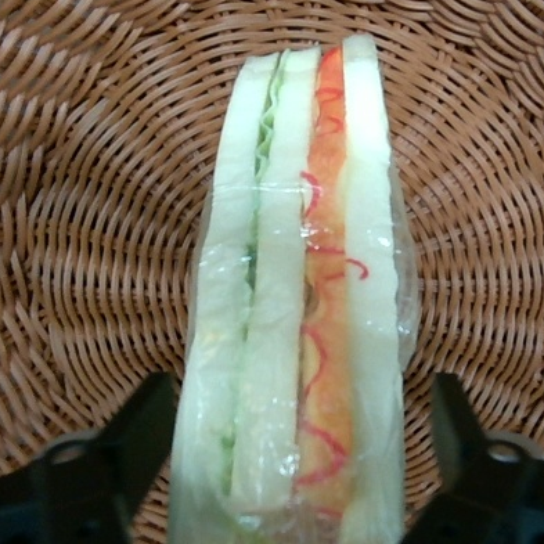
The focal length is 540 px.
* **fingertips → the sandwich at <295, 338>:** 5.1cm
